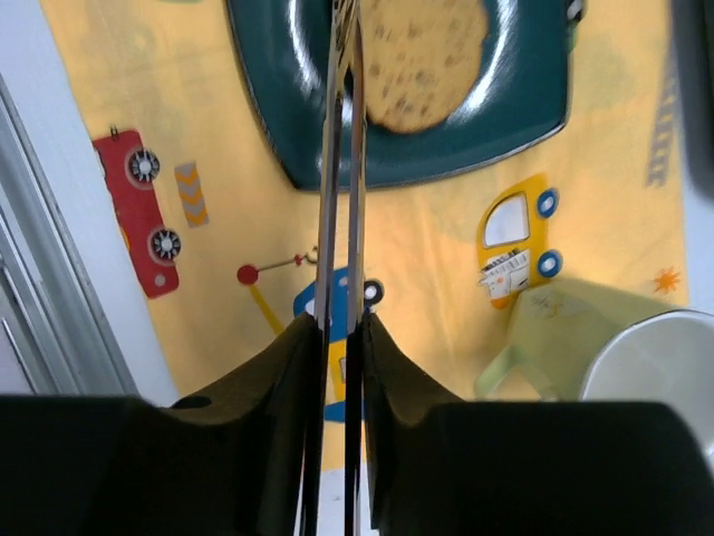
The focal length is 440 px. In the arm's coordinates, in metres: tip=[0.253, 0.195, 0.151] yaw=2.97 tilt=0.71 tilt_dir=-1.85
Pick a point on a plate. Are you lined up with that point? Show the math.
Plate: at (524, 101)
Going straight down, the gripper lands at: (328, 262)
Gap right in the image ≈ 0.114 m
Gap up in the image ≈ 0.098 m
Image right, in the arm's axes = (cos(yaw), sin(yaw)) = (cos(2.97), sin(2.97)) = (-0.985, 0.171)
Image up, in the arm's axes = (-sin(yaw), cos(yaw)) = (-0.171, -0.985)
Move = gap right · image right + gap up · image up = 0.114 · (-0.985, 0.171) + 0.098 · (-0.171, -0.985) = (-0.129, -0.077) m
Goal = tip + move = (0.253, 0.195) + (-0.129, -0.077) = (0.124, 0.118) m
Length of the move = √((-0.129)² + (-0.077)²) = 0.150 m
Lined up (within 0.02 m)? 0.150 ≥ 0.02, so no
